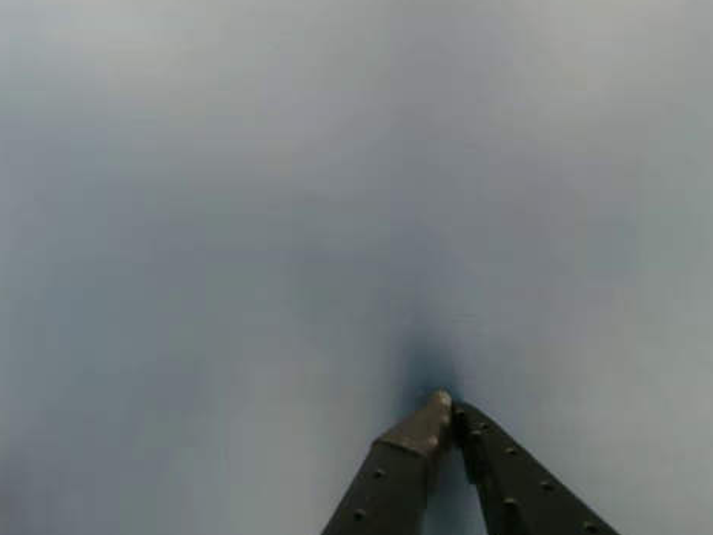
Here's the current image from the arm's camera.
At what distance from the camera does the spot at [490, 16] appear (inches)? 4.8
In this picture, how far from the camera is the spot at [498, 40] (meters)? 0.121
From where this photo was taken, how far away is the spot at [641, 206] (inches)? 4.3
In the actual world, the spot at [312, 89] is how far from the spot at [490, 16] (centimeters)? 6.4
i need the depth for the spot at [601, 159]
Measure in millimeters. 113
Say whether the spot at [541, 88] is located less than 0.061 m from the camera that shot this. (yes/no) no
